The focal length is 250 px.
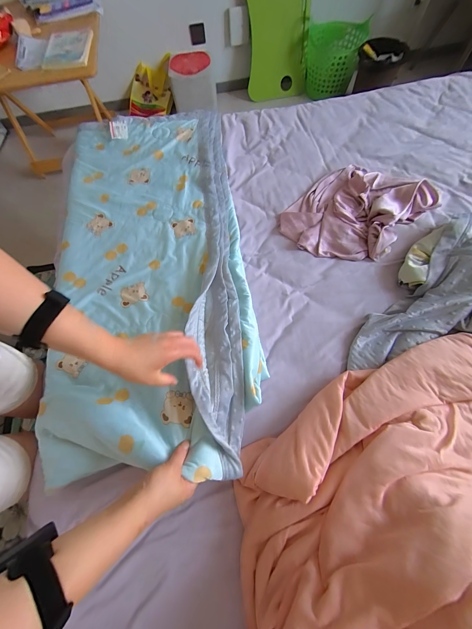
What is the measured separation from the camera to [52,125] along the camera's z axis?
1.562 m

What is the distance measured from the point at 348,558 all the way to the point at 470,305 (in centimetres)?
51.9

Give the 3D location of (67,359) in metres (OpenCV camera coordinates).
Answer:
(-0.347, 0.093, 0.517)

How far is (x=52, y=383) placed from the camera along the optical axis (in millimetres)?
494

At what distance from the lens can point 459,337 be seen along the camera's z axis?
1.696 feet

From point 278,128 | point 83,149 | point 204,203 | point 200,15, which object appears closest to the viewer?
point 204,203

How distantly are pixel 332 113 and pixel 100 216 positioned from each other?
0.846m

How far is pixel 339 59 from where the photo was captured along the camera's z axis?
5.310 ft

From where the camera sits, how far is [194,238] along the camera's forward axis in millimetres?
627

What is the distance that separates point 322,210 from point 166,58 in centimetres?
148.7

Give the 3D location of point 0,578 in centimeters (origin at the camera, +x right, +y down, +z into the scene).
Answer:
(-22.6, 25.4, 24.2)

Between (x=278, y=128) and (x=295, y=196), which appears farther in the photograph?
(x=278, y=128)

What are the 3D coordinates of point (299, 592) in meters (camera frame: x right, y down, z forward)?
(0.085, 0.371, 0.336)

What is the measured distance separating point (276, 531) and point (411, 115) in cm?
125.6

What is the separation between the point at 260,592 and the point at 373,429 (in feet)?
0.979

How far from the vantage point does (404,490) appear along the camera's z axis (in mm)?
372

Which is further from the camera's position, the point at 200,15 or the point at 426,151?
the point at 200,15

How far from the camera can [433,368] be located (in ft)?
1.553

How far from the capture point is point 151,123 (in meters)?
0.775

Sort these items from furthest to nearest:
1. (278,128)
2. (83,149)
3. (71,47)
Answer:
(71,47)
(278,128)
(83,149)

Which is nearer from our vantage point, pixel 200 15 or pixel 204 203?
pixel 204 203

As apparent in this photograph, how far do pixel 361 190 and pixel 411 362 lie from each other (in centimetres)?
49.0

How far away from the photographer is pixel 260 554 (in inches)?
15.77
